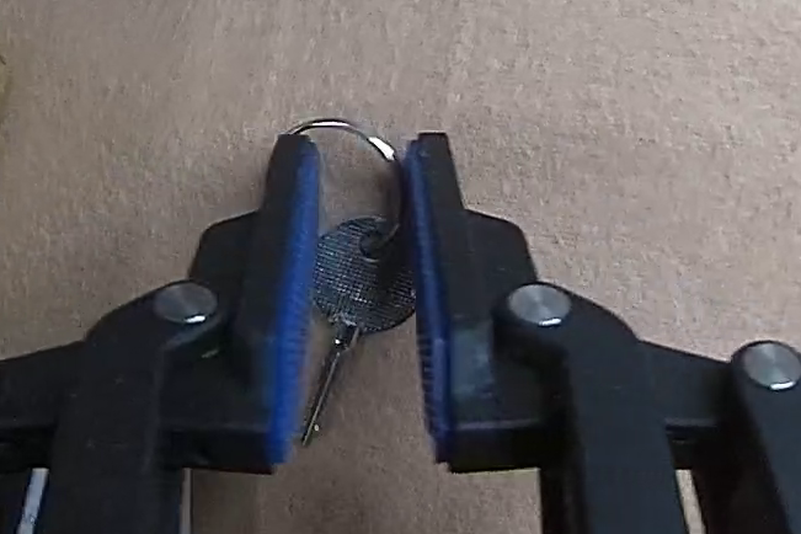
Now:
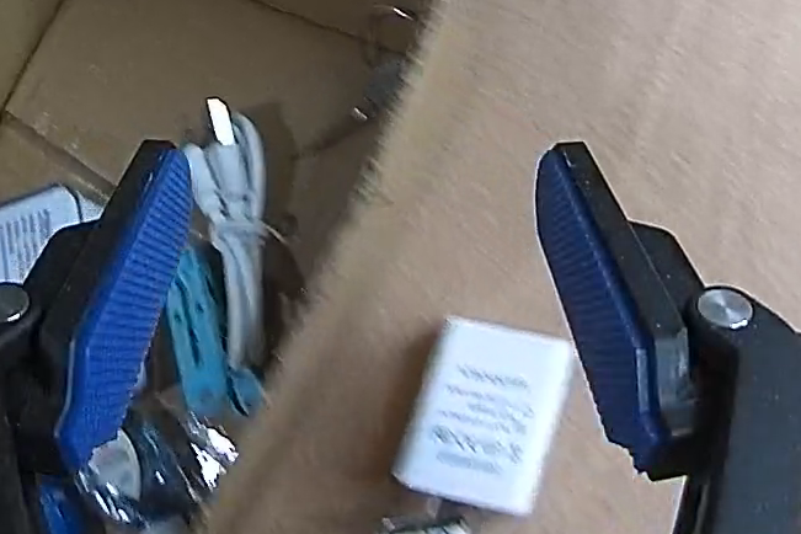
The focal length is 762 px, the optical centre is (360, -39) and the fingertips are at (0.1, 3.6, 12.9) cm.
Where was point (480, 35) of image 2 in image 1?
[28, 8]
